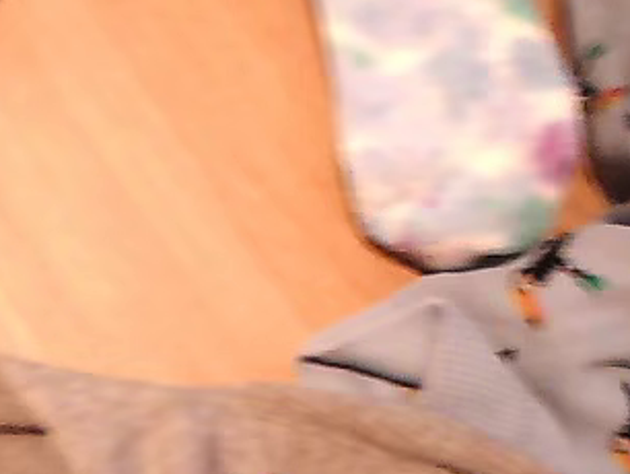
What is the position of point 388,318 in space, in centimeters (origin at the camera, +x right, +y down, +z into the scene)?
(2.1, 2.3, 26.7)

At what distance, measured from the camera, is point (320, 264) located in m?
0.28

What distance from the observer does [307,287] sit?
0.27m

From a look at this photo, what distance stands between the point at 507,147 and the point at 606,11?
70 mm

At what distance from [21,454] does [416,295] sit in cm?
11.9

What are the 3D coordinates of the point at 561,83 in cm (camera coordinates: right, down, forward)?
(6.9, -4.3, 27.6)

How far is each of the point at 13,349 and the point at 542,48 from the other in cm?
17.1

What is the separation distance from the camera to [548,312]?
0.27 metres

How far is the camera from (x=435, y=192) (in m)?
0.27

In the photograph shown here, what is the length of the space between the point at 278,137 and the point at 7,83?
0.265 feet

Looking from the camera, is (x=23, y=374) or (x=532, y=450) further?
(x=532, y=450)

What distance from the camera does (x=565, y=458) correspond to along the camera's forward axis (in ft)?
0.85

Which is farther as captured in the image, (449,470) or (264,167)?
(264,167)

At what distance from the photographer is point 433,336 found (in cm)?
26.1

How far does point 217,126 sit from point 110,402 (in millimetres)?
92

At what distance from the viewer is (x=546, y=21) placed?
0.33 metres

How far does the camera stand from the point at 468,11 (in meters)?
0.28

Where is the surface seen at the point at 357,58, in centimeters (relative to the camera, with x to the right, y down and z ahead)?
(1.2, -5.1, 27.3)

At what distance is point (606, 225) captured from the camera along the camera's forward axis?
0.886 feet

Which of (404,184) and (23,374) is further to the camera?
(404,184)

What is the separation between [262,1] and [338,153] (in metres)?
0.06
